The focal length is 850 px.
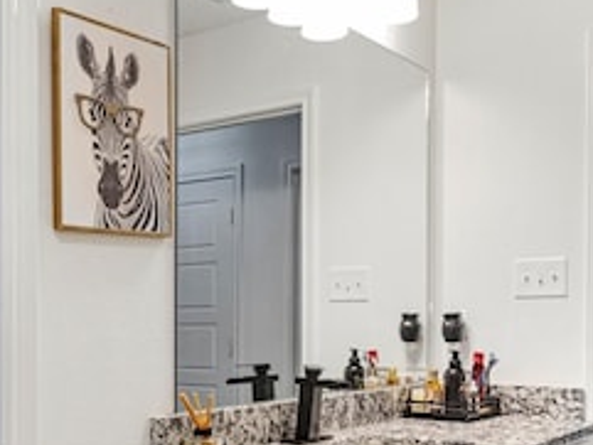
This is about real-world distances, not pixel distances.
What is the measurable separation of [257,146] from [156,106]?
50 centimetres

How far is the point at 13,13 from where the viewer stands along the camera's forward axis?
1608 mm

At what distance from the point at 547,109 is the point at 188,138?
1.32 meters

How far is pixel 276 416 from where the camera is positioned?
85.1 inches

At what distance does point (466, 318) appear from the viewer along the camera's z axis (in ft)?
9.45

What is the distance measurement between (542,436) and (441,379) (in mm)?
595

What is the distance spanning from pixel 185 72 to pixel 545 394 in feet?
5.00

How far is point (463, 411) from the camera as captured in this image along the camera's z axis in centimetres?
256

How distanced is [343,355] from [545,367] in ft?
2.18

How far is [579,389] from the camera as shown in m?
2.62

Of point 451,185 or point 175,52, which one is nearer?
point 175,52

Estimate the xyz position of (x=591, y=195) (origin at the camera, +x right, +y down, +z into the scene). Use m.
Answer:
(0.92, -0.08, 2.70)

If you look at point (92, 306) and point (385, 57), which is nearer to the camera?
point (92, 306)

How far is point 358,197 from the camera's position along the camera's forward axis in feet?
8.91

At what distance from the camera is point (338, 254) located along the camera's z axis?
2625mm

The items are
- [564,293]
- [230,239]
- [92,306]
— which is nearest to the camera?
[92,306]

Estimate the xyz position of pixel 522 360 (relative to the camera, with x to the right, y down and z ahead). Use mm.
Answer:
(739, 453, 2754)

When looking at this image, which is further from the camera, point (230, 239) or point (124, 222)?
point (230, 239)

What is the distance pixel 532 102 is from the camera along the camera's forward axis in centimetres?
284

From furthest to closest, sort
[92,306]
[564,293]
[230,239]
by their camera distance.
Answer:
[564,293], [230,239], [92,306]

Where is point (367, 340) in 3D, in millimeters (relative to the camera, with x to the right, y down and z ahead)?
(227, 380, 2692)

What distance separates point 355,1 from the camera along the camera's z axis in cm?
248

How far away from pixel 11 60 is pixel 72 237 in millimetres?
340
